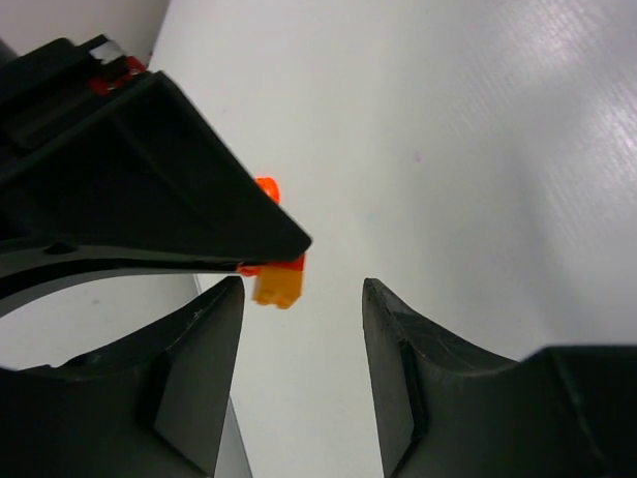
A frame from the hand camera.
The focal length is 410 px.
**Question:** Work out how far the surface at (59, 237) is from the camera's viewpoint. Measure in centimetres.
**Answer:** 11.7 cm

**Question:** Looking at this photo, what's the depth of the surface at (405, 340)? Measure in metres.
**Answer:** 0.087 m

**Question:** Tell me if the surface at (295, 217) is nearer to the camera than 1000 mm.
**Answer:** yep

